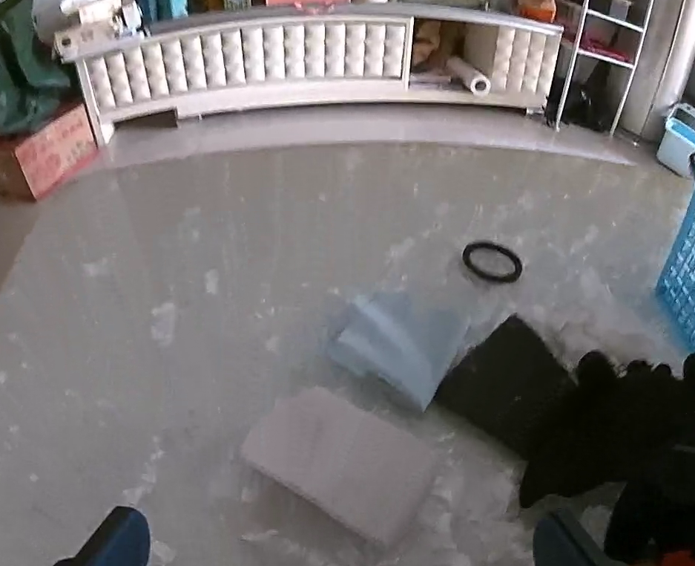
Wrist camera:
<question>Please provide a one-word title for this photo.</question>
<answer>Clutter</answer>
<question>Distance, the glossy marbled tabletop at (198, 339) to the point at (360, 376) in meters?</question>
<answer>0.11 metres</answer>
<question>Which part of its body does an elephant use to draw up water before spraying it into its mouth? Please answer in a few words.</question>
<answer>Its long trunk</answer>
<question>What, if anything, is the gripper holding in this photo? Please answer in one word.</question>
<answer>Nothing</answer>
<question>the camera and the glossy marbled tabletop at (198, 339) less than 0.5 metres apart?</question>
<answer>Yes</answer>
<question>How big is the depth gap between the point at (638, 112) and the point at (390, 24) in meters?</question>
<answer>0.22 metres</answer>
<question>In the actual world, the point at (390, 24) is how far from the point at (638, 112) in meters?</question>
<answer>1.08 metres</answer>
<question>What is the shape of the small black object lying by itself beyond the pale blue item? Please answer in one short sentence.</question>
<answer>It is shaped like a ring.</answer>
